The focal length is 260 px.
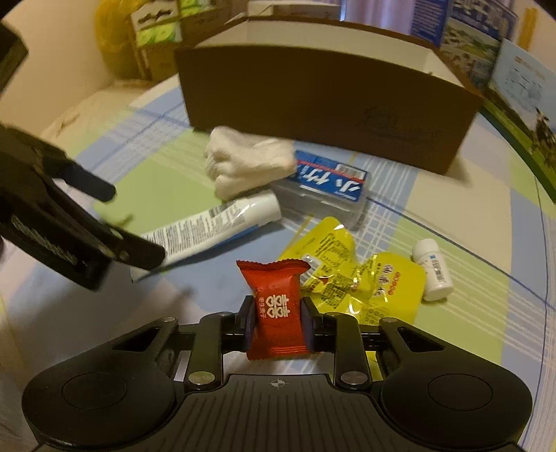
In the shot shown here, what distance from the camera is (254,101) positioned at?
0.852ft

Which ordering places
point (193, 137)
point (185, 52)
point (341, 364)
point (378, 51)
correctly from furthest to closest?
point (378, 51) → point (193, 137) → point (185, 52) → point (341, 364)

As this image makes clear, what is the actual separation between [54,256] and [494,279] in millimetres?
334

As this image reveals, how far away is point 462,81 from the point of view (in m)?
0.21

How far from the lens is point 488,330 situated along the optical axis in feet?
0.54

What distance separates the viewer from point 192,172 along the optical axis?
26.7 cm

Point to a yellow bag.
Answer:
[116, 40]

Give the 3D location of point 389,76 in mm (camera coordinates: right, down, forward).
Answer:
(106, -155, 194)

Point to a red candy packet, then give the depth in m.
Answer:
[276,309], 0.133 m

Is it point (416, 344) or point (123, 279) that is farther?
point (123, 279)

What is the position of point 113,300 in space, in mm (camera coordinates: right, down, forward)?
(-137, 51, 182)

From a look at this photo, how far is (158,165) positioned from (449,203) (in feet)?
1.11

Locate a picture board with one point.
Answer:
(514, 104)

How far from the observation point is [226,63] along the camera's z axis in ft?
0.73

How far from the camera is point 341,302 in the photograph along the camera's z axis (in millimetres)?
176

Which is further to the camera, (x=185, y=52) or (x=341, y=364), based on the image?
(x=185, y=52)

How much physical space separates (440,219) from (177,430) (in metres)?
0.28

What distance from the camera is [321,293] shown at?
18.0 centimetres

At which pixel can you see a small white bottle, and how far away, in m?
(433,269), 0.174 m

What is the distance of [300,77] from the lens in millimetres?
223

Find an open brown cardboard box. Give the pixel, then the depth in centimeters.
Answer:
[323, 104], 24.3 centimeters

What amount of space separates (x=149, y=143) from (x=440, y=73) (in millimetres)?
437
